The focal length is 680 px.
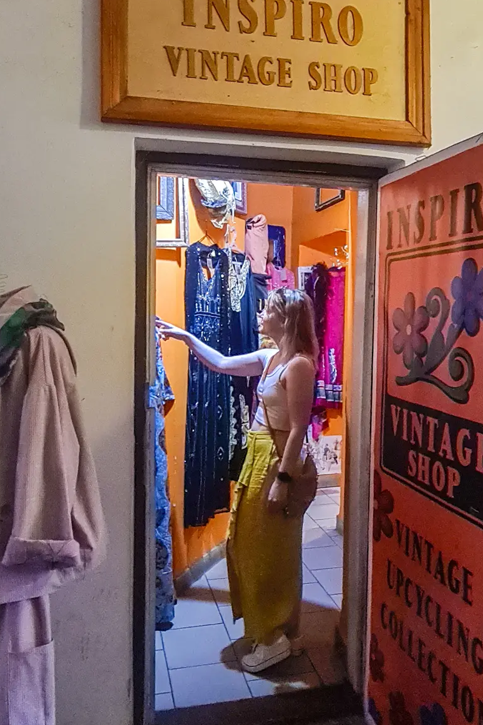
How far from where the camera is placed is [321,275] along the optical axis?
457 cm

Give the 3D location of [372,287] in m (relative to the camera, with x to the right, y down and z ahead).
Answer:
(0.47, -0.27, 2.40)

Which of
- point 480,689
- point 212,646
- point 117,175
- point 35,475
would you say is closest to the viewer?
point 35,475

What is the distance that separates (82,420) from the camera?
4.82 ft

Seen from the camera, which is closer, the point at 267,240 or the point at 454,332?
the point at 454,332

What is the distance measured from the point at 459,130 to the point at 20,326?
5.28 feet

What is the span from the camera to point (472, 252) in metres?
1.71

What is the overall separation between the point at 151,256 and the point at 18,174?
1.50ft

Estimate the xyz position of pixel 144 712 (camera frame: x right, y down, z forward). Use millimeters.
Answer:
(-330, 1194, 2316)

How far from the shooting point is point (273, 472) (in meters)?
2.79

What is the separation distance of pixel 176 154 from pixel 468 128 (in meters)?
0.98

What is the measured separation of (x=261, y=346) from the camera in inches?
161

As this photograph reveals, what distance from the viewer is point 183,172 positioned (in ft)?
7.38

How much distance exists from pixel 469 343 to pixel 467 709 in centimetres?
96

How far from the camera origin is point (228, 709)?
8.24 ft

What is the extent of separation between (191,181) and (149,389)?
5.73ft

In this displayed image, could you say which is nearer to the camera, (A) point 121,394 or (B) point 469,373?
(B) point 469,373

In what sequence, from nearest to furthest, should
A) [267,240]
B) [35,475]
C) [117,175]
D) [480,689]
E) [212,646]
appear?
[35,475], [480,689], [117,175], [212,646], [267,240]

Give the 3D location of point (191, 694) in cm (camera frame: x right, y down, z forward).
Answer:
(-19, 128, 261)

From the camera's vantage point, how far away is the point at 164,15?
6.51 ft

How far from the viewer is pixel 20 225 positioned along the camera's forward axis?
6.43ft

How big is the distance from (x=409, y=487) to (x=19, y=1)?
180 centimetres

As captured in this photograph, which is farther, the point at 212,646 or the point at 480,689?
the point at 212,646
